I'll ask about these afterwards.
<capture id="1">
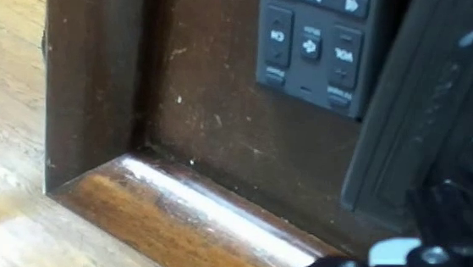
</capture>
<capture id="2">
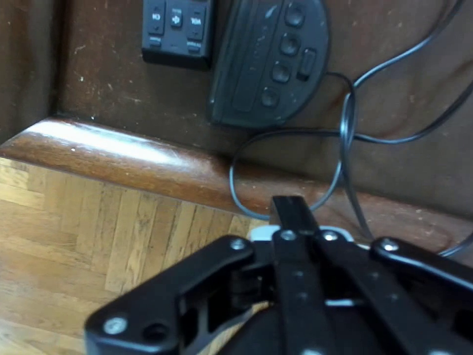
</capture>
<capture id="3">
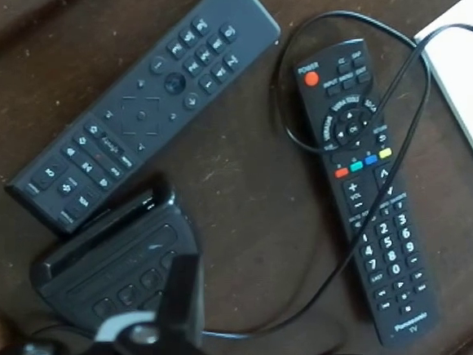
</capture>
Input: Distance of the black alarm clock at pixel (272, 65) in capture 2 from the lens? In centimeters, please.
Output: 21.0 centimeters
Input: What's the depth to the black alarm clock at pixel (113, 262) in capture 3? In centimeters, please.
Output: 33.6 centimeters
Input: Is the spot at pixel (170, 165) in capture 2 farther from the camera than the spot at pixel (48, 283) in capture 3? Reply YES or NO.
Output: NO
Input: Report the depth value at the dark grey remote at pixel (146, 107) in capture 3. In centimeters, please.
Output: 34.4 centimeters
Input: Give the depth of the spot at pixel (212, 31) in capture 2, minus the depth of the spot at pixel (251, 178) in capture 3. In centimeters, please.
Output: -16.2 centimeters
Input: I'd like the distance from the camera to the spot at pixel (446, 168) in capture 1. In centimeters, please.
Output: 16.1 centimeters
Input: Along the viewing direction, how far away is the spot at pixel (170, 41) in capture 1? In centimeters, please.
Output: 25.9 centimeters
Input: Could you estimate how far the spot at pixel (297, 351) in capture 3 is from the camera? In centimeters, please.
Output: 42.6 centimeters
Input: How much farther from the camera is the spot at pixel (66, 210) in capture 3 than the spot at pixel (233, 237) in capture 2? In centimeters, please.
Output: 22.5 centimeters
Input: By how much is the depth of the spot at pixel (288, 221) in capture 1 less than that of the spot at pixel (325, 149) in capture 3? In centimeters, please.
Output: 11.9 centimeters
